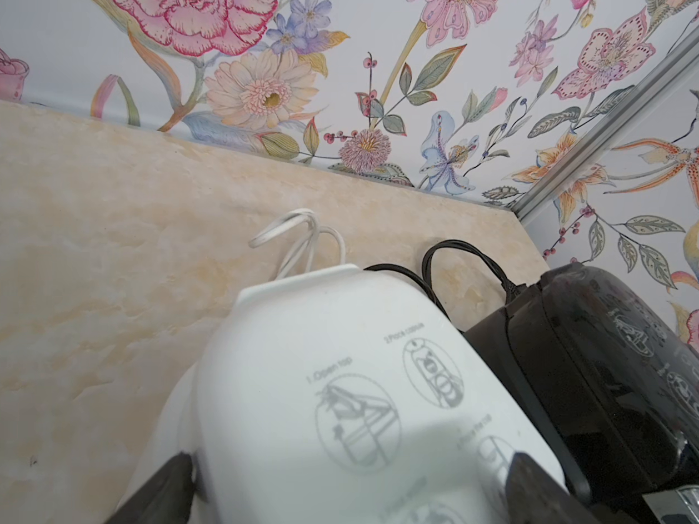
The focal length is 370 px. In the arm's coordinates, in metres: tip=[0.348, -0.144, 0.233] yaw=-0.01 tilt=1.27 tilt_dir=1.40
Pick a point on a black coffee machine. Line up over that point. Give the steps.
Black coffee machine: pixel (692, 483)
Going straight down, the gripper lands at: (352, 477)
Gap right in the image ≈ 0.162 m
Gap up in the image ≈ 0.018 m
Image right, in the arm's axes = (cos(yaw), sin(yaw)) = (cos(-0.01), sin(-0.01)) = (1.000, -0.010)
Image up, in the arm's axes = (-sin(yaw), cos(yaw)) = (0.010, 1.000)
Move = gap right × image right + gap up × image up = 0.162 × (1.000, -0.010) + 0.018 × (0.010, 1.000) = (0.162, 0.016) m
New position = tip + move = (0.348, -0.144) + (0.162, 0.016) = (0.510, -0.128) m
Length of the move = √(0.162² + 0.016²) = 0.163 m
Lined up before moving (within 0.02 m)? 0.163 ≥ 0.02, so no
